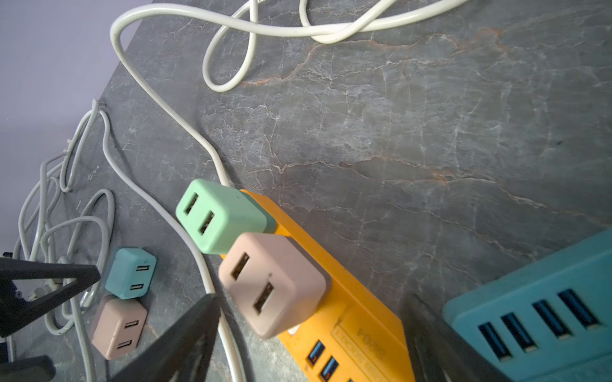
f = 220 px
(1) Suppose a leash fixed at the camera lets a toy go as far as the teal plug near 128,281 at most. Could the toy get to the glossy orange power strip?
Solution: yes
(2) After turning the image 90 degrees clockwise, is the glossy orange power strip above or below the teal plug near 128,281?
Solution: below
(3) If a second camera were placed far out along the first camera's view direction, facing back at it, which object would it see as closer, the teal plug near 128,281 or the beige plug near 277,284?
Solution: the teal plug
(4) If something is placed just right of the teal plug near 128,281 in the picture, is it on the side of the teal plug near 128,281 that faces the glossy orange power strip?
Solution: yes
